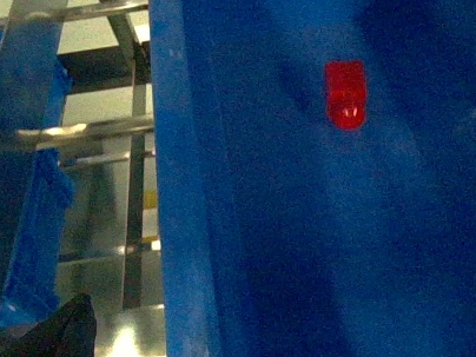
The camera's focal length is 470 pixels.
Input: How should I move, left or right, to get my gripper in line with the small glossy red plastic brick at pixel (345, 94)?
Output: right
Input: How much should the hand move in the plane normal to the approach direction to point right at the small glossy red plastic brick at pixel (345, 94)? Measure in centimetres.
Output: 6.7 to the right / 4.7 down
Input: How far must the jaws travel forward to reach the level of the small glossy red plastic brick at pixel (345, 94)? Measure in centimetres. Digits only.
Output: 30.9
